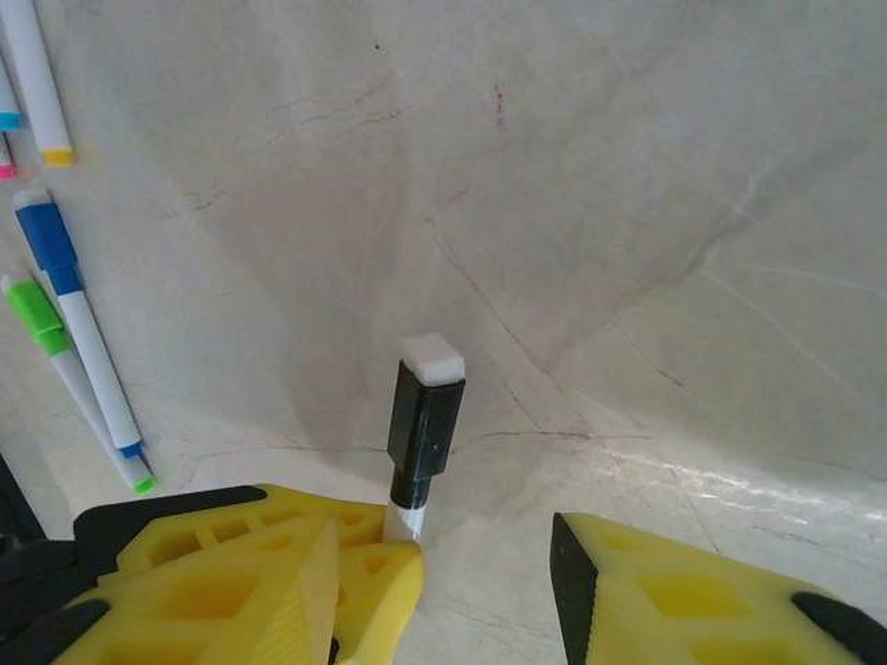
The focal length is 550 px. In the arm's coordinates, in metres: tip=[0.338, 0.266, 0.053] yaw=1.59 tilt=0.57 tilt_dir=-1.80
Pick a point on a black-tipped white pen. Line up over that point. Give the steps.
Black-tipped white pen: pixel (430, 388)
Going straight down, the gripper lands at: (536, 440)
Error right in the image ≈ -0.015 m
Error up in the image ≈ 0.018 m
Image right, in the arm's axes = (cos(yaw), sin(yaw)) = (cos(1.59), sin(1.59)) = (-0.019, 1.000)
Image up, in the arm's axes = (-sin(yaw), cos(yaw)) = (-1.000, -0.019)
Move = error right · image right + error up · image up = -0.015 · (-0.019, 1.000) + 0.018 · (-1.000, -0.019) = (-0.018, -0.015) m
New position = tip + move = (0.338, 0.266) + (-0.018, -0.015) = (0.320, 0.251) m
Length of the move = √((-0.018)² + (-0.015)²) = 0.023 m
Lined up before the move (within 0.02 m)? 0.023 ≥ 0.02, so no
